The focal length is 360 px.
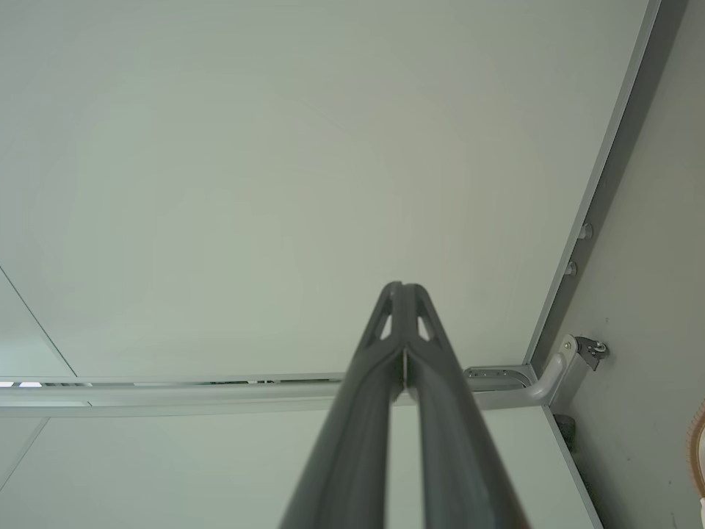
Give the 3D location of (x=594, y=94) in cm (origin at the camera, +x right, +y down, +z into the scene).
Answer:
(36.7, -26.0, 50.1)

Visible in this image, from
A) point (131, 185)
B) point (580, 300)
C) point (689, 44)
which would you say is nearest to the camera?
point (689, 44)

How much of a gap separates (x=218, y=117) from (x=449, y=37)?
1.172ft

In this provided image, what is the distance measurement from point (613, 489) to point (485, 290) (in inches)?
17.34

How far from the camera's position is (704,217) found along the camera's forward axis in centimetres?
42.6

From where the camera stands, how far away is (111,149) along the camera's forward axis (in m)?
0.59

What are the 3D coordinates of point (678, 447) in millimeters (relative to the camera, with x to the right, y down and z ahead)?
(480, 271, 466)

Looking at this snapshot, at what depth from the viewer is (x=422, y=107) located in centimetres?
53.6

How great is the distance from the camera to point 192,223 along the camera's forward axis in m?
0.66

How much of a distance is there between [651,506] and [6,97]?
1169 millimetres

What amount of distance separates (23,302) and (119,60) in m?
0.52

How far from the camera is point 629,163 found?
57.0cm

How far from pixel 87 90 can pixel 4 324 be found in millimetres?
542

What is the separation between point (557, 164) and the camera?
1.868ft

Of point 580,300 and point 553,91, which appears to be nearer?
point 553,91

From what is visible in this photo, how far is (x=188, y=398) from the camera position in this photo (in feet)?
2.62

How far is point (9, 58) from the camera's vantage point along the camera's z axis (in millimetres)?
510

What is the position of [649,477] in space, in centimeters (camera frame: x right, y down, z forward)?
(48.4, 35.0, 52.3)

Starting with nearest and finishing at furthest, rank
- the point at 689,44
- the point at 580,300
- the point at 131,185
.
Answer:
the point at 689,44
the point at 131,185
the point at 580,300

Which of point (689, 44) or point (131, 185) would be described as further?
point (131, 185)

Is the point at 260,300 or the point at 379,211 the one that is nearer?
the point at 379,211

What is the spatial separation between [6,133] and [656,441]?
3.647 ft

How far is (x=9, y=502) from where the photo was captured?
0.64 meters
